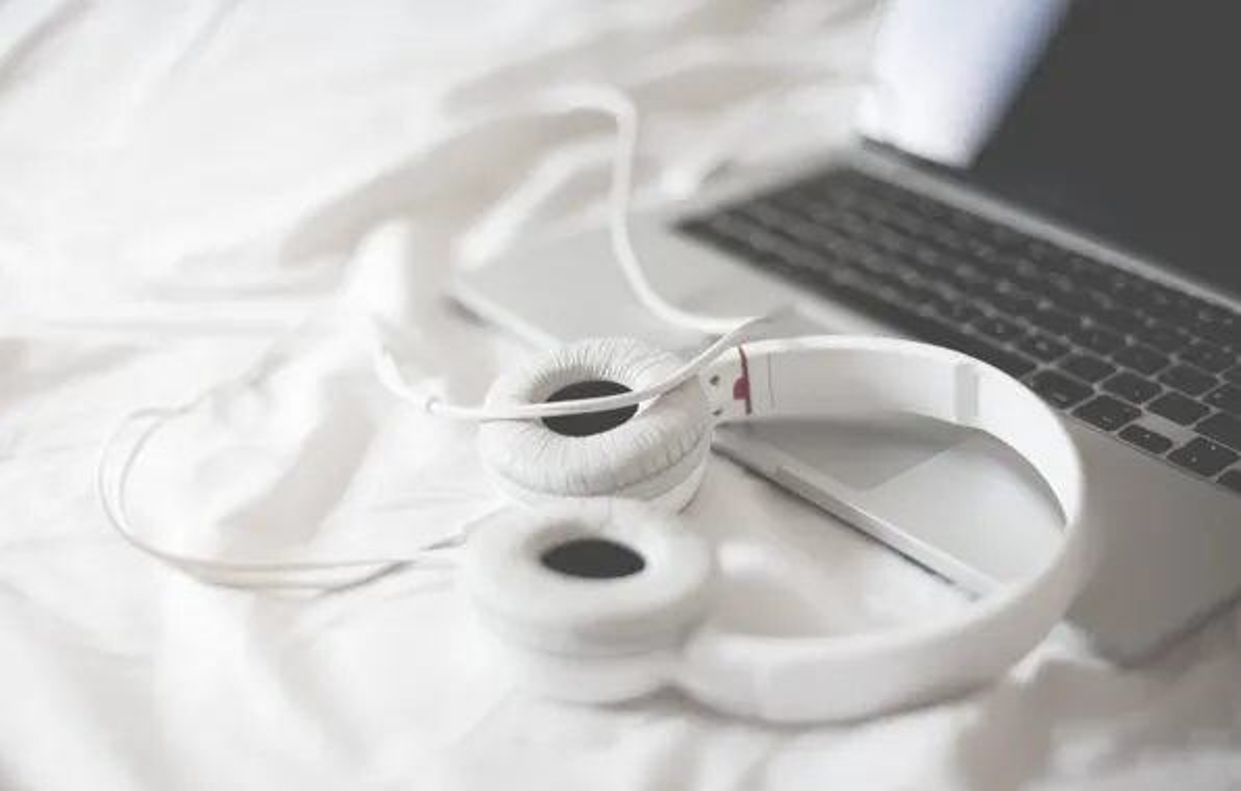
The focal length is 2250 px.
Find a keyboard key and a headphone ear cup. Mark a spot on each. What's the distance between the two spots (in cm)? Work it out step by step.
Keyboard key: pixel (1177, 409), depth: about 64.8 cm
Headphone ear cup: pixel (590, 594), depth: about 55.0 cm
Gap in the image plane: about 17.4 cm
Depth gap = 64.8 - 55.0 = 9.8 cm
Total distance = sqrt(gap in the image plane^2 + depth gap^2) = sqrt(17.4^2 + 9.8^2) = 20.0 cm
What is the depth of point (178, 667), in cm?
59.0
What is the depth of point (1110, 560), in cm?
58.2
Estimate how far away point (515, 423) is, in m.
0.628
